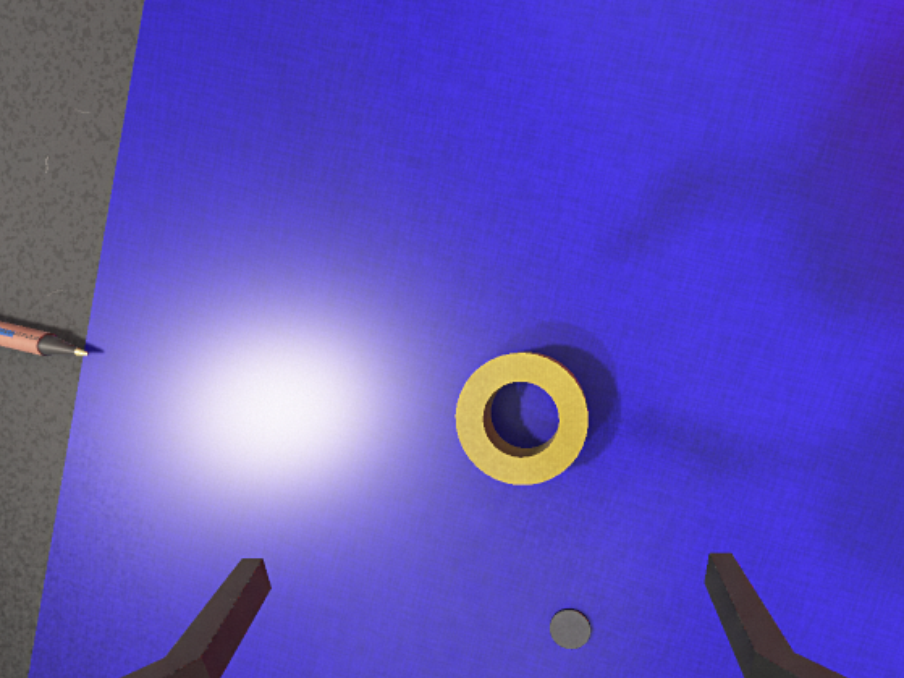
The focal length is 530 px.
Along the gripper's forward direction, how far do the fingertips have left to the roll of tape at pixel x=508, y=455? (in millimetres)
97 mm

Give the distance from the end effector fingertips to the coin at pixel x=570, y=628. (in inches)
5.6 in

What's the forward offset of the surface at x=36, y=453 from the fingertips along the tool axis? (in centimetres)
14.0 cm

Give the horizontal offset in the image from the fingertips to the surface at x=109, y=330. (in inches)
7.7 in to the left

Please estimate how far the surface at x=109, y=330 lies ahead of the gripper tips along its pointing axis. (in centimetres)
15.4 cm

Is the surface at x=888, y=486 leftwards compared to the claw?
no

